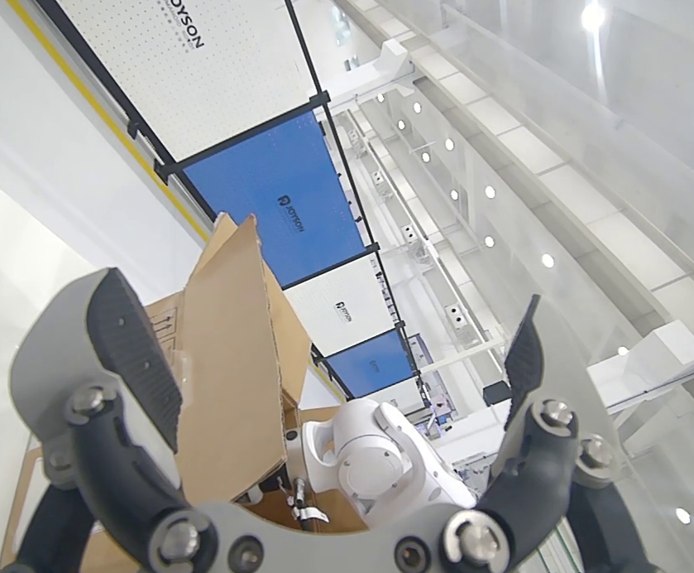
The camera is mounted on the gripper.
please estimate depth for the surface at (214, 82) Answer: ~2.12 m.
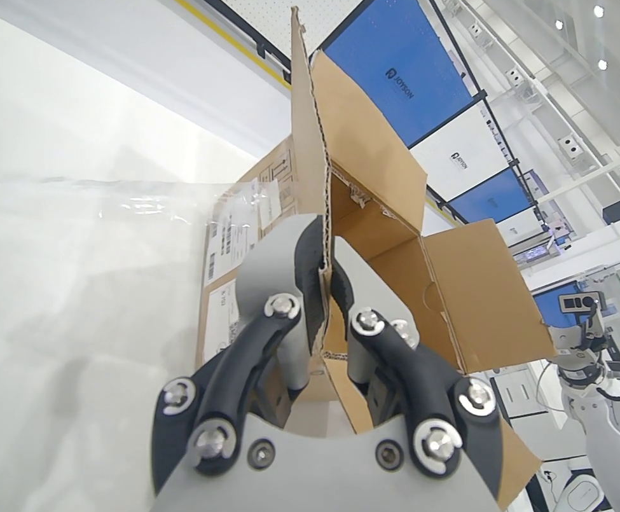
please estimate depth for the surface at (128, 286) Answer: ~0.31 m.
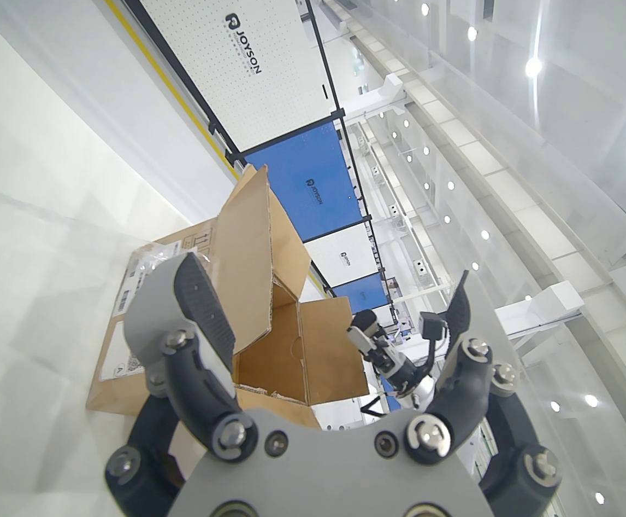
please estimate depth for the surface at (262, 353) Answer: ~0.59 m.
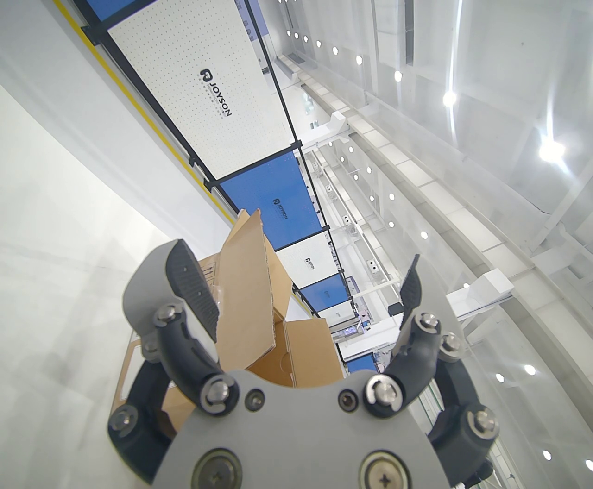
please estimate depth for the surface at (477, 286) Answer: ~5.02 m.
